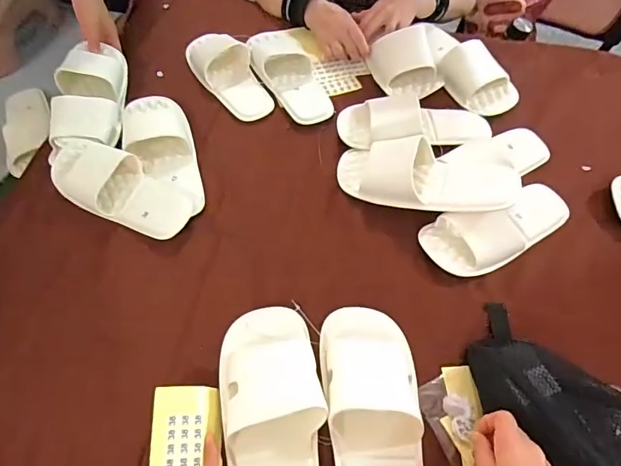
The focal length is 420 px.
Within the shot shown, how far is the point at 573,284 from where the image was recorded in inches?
24.48

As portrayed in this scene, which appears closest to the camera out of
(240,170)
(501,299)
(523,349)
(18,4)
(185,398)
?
(185,398)

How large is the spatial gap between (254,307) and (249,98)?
1.240ft

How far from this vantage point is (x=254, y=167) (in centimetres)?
67.0

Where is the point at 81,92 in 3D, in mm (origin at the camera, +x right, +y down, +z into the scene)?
(-378, -231, 671)

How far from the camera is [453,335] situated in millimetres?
562

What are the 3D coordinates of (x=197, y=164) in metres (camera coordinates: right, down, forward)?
(-0.179, -0.107, 0.654)

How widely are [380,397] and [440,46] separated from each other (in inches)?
26.19

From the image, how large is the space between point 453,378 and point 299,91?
1.705 feet

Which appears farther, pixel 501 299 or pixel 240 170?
pixel 240 170

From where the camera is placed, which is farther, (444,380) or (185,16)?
(185,16)

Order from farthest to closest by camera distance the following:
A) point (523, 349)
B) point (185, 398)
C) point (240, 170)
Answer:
point (240, 170)
point (523, 349)
point (185, 398)

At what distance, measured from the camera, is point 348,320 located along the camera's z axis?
0.546 metres

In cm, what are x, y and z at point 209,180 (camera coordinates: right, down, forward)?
(-15.7, -8.1, 64.3)

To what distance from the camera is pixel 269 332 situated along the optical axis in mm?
525

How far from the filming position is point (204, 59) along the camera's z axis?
753 millimetres

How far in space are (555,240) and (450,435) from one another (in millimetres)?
326

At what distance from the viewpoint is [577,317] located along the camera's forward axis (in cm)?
61.3

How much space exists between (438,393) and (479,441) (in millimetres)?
77

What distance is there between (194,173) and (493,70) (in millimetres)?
556

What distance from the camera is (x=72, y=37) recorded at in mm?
921

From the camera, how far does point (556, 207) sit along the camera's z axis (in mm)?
647

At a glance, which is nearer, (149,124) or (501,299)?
(501,299)
